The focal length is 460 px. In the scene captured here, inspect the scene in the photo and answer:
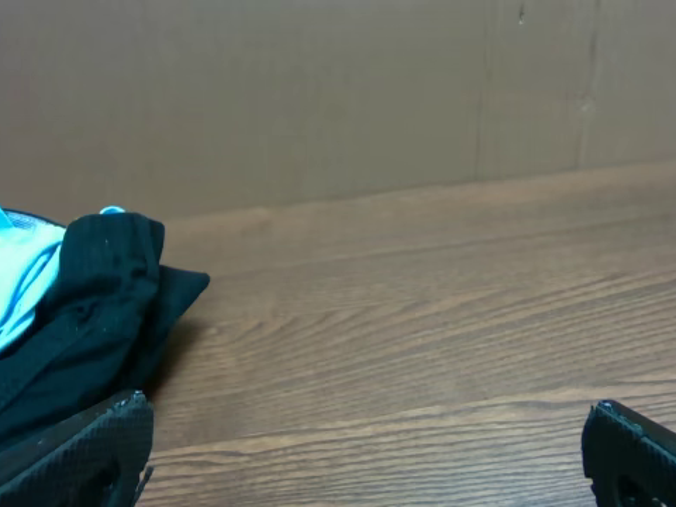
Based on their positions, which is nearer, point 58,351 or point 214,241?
point 58,351

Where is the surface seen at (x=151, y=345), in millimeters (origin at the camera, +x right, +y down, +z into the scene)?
(-124, 62, 315)

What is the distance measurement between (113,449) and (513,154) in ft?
2.027

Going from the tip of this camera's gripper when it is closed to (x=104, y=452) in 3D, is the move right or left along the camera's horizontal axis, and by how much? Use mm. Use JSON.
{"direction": "left", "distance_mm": 47}

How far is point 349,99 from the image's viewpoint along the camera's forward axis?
562 mm

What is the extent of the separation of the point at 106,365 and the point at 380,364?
0.587 feet

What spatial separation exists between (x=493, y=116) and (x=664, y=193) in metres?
0.229

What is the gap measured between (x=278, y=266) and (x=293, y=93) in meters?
0.220

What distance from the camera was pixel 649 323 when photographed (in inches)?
13.33

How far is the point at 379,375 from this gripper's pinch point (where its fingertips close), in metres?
0.242

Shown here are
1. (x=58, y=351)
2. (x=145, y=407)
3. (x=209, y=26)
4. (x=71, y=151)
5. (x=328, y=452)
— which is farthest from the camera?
(x=71, y=151)

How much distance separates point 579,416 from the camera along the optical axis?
0.276 metres

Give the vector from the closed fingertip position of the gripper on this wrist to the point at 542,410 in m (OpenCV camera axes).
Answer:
(0.126, 0.067, 0.189)

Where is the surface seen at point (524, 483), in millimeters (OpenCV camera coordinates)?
(104, 128, 244)

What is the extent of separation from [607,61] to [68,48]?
63.9cm

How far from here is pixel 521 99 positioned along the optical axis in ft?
1.881

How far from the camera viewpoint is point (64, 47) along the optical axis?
1.696 feet

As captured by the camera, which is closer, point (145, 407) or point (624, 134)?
point (145, 407)

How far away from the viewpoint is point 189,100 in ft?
1.808

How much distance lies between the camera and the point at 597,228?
18.60 inches

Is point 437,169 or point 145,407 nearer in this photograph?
point 145,407

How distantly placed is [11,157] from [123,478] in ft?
2.021

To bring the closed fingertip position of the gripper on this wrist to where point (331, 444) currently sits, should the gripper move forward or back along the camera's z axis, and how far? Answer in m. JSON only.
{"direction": "forward", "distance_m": 0.189}

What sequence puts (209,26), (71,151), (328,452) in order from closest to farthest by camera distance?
(328,452)
(209,26)
(71,151)

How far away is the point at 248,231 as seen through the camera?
0.557 m

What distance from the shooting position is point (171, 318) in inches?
13.19

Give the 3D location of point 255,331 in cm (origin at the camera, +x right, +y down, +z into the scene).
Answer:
(-6.8, 6.6, 39.0)
